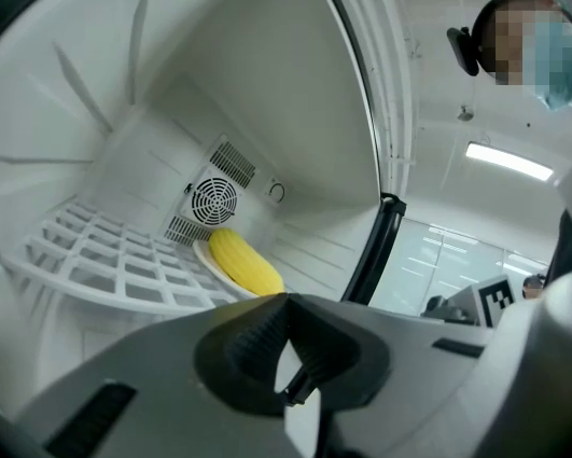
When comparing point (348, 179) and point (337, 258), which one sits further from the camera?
point (337, 258)

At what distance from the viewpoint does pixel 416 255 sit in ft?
7.865

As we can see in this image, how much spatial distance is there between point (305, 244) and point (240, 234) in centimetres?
13.6

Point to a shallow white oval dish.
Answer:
[203,252]

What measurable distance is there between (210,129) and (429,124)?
116.92 inches

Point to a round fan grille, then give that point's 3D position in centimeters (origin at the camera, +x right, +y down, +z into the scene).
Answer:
(213, 198), at (-11.9, -4.9, 25.3)

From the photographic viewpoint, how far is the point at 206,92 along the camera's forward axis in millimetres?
181

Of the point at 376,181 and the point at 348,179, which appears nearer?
the point at 376,181

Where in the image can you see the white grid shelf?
[109,263]

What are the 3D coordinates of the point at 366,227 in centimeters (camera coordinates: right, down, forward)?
(15.3, 0.0, 29.0)

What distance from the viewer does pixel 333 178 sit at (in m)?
0.279

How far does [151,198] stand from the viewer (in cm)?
18.9

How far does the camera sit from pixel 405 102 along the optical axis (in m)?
1.100

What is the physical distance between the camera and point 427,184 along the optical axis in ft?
7.671

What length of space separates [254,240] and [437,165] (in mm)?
3336

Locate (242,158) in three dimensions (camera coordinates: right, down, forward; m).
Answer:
(-0.079, -0.127, 0.275)

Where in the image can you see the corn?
[245, 263]

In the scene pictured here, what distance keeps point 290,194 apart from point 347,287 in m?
0.244

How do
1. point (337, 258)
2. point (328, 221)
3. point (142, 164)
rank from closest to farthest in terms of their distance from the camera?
point (142, 164) < point (337, 258) < point (328, 221)

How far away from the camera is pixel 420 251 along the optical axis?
2382mm

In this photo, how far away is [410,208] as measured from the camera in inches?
98.37
